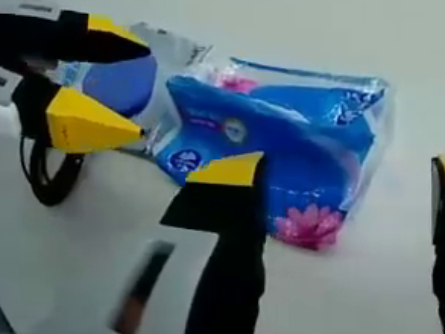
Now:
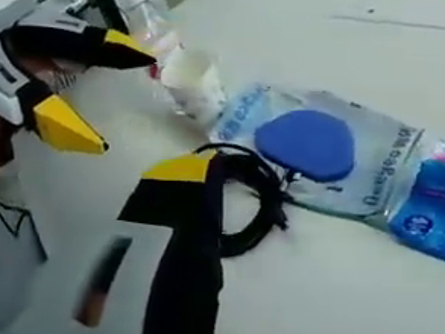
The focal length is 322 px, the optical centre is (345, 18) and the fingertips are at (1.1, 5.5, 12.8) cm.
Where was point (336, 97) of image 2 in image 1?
[149, 27]
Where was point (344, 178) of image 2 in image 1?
[139, 112]
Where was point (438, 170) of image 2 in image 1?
[195, 91]
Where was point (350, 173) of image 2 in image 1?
[146, 107]
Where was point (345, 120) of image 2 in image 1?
[152, 51]
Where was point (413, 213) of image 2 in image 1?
[184, 147]
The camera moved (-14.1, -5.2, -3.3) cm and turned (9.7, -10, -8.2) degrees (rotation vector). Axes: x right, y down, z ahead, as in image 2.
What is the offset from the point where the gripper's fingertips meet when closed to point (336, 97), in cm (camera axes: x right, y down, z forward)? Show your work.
Match in image 1: (149, 27)
Lens distortion: too large to triangulate
Depth by eye ~ 34.6 cm
Right of the camera ~ -1.0 cm
Down from the camera ~ 8.7 cm
From the fingertips = (right, down, depth) - fingertips = (-1.0, 8.7, 34.6) - (1.1, 5.5, 12.8) = (-2.1, 3.2, 21.8) cm
Would the fingertips close on that exact spot? no
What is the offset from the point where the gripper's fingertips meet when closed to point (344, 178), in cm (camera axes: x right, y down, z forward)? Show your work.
Match in image 1: (139, 112)
Lens distortion: too large to triangulate
Depth by eye ~ 26.3 cm
Right of the camera ~ -0.2 cm
Down from the camera ~ 14.3 cm
From the fingertips = (right, down, depth) - fingertips = (-0.2, 14.3, 26.3) - (1.1, 5.5, 12.8) = (-1.3, 8.8, 13.5) cm
Would the fingertips close on that exact spot? no
